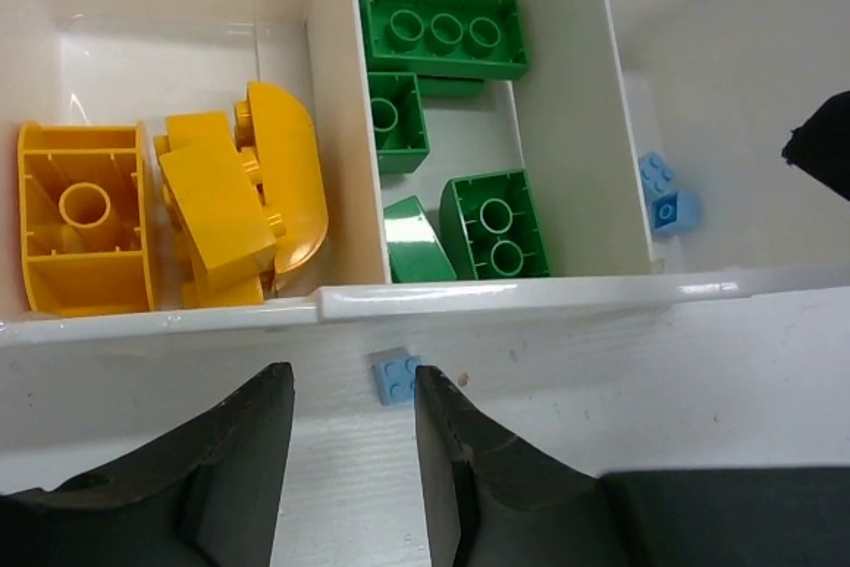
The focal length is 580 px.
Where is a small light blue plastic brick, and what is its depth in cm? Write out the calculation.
Location: (676, 212)
Endpoints: (670, 195), (679, 233)
Apparent span = sqrt((679 - 670)^2 + (233 - 195)^2) = 39 px
Real span ≈ 1.8 cm
Distance from the camera = focal length * real span / apparent span = 580 * 1.8 / 39 = 26.8 cm
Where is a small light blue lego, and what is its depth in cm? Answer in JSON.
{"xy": [395, 366], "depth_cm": 20.8}
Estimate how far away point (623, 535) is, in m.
0.04
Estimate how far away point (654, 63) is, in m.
0.24
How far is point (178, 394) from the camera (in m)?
0.20
